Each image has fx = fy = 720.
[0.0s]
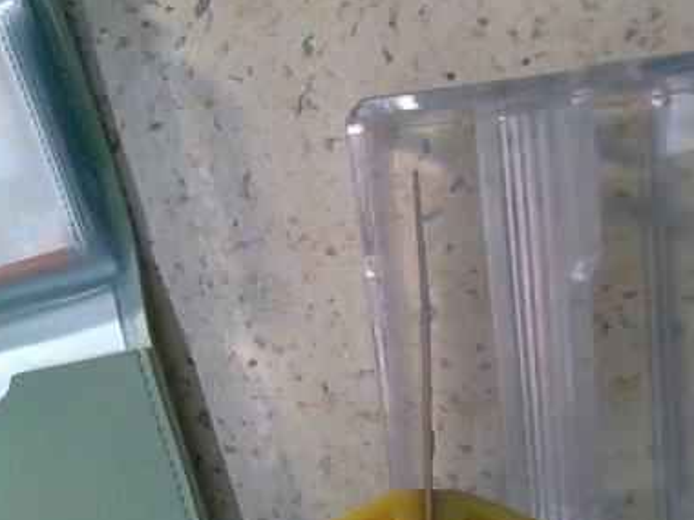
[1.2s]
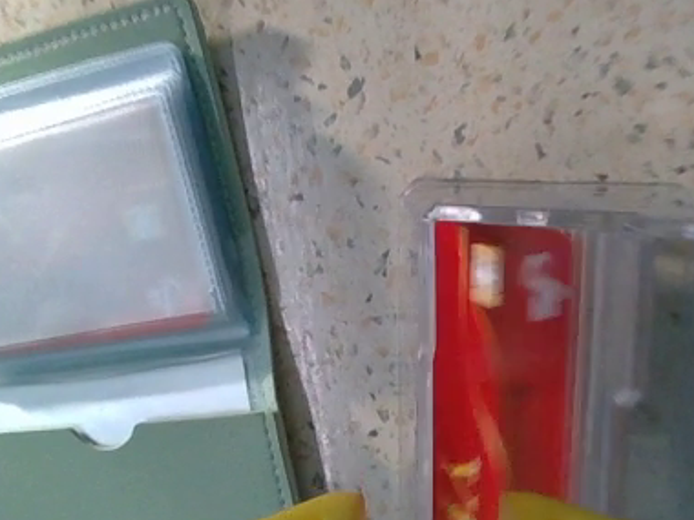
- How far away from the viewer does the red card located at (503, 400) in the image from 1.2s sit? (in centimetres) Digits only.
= 12.1
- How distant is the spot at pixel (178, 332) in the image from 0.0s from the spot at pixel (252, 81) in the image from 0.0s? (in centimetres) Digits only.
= 6.4
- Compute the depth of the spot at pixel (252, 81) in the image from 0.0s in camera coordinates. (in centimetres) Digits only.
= 16.1
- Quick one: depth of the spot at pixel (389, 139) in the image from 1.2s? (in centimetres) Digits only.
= 16.1
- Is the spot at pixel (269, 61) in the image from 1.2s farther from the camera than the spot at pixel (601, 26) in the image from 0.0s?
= yes
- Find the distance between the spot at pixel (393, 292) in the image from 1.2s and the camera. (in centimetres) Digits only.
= 16.6
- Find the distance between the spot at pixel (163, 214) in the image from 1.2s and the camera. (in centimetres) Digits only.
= 17.2
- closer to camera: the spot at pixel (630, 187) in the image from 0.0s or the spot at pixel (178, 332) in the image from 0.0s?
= spot at pixel (630, 187) in the image from 0.0s
